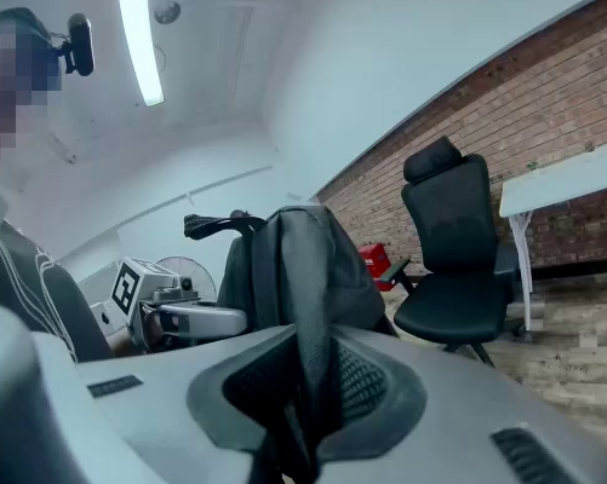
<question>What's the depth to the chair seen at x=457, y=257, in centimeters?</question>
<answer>I'd say 80.6 cm.</answer>
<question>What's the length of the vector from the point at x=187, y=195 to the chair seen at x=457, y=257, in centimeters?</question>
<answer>The distance is about 268.7 cm.</answer>
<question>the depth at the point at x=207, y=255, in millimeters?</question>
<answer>Estimated at 2053 mm.</answer>
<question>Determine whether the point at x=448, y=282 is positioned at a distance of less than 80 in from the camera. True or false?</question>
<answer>true</answer>
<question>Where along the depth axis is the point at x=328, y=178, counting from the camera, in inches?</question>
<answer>78.2 in.</answer>
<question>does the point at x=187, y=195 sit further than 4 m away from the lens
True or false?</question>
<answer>false</answer>
